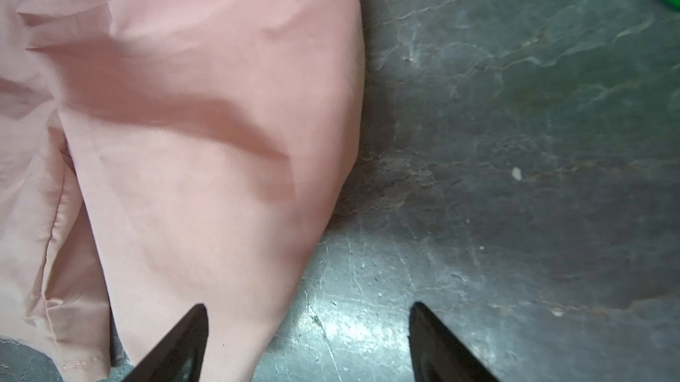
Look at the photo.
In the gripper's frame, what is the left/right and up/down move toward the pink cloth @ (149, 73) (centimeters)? It's 10.6 centimeters left and 6.0 centimeters up in the gripper's frame.
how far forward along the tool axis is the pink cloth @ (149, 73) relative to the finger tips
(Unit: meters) 0.135 meters along the approach axis.
